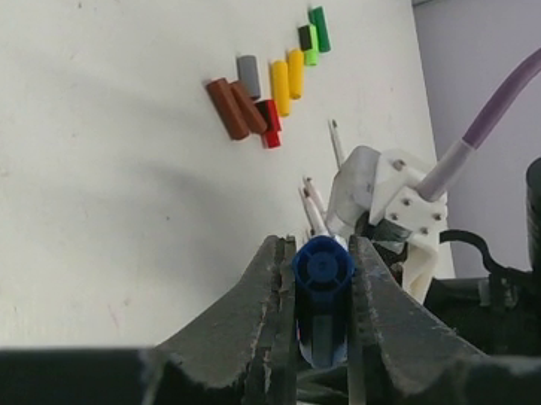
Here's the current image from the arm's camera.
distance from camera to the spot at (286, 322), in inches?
About 4 in from the camera.
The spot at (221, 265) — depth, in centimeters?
About 35 cm from the camera.
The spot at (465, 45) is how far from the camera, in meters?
Estimated at 0.87 m.
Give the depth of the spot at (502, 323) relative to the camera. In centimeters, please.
Estimated at 28 cm.
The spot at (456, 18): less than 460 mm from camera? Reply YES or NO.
NO.
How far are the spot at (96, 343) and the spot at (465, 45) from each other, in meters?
Best guess: 0.77 m.
